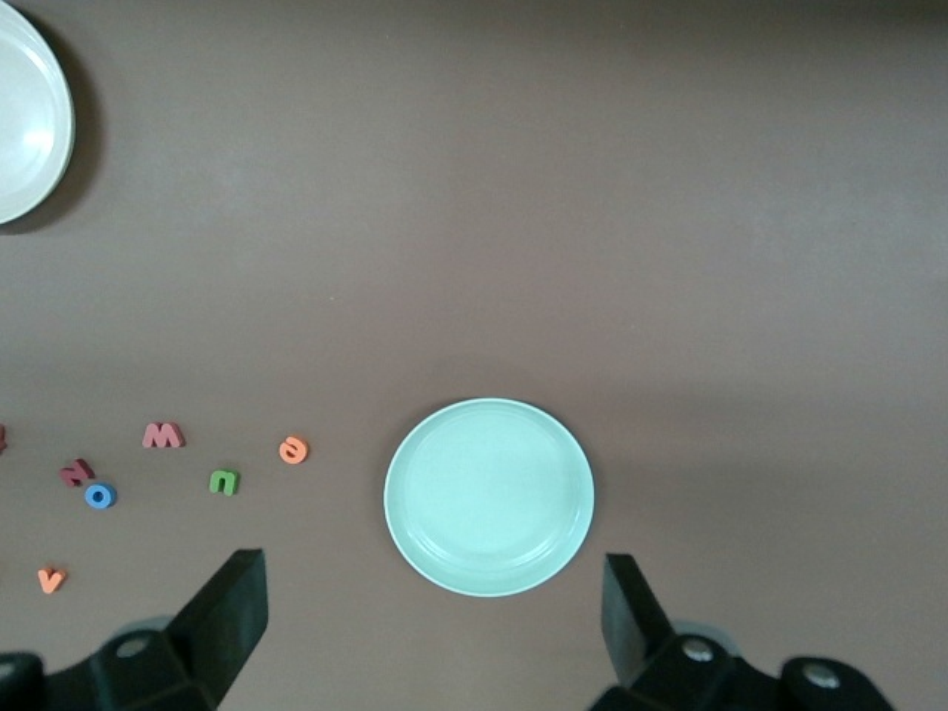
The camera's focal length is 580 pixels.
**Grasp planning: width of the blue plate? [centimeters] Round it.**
Looks like 20 cm.

